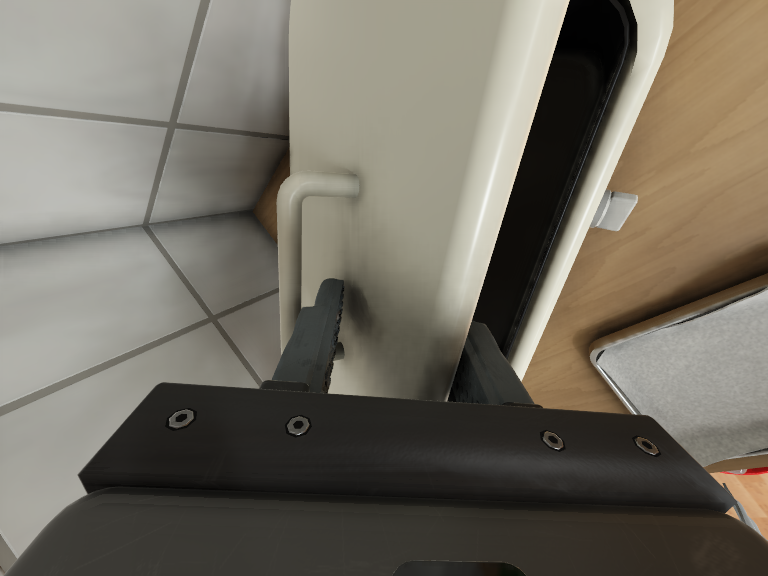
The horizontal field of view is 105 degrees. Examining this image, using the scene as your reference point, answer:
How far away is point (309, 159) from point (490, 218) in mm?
144

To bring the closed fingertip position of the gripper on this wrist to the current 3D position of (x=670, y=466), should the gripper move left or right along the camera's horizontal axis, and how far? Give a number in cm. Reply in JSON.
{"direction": "right", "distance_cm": 5.3}

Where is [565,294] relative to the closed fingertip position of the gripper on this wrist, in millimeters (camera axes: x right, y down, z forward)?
(184, 0, 154)

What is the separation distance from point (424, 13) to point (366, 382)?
0.446ft

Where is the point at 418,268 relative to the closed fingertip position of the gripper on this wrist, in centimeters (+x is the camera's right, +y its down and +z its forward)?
(0.8, -1.3, -5.7)

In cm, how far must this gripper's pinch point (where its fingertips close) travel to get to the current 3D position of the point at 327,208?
6.2

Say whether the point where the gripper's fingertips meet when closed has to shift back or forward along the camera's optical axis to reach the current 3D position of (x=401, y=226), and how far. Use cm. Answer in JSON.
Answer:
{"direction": "back", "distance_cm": 5.1}

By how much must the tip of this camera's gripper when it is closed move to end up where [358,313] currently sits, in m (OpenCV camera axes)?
(-0.015, 0.005, -0.010)

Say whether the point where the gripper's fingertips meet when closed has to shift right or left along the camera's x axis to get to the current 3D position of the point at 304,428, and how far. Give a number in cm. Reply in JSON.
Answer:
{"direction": "left", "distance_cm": 1.7}

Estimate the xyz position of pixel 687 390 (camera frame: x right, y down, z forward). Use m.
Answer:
(0.284, 0.096, 0.279)

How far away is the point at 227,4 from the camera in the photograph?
0.743 feet

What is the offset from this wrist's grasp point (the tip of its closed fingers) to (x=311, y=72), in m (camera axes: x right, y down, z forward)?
(-0.042, -0.125, 0.011)

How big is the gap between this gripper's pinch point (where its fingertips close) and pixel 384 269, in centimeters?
4.0

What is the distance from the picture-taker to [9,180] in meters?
0.23

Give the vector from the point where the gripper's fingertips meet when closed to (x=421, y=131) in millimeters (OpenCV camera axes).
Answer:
(8, -52, -66)

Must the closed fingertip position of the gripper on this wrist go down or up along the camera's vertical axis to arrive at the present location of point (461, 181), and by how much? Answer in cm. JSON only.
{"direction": "up", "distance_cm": 3.4}

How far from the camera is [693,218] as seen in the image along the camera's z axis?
242 millimetres

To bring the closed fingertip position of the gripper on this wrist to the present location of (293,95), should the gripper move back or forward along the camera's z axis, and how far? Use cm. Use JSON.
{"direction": "forward", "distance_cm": 4.7}

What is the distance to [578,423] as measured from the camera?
0.213ft
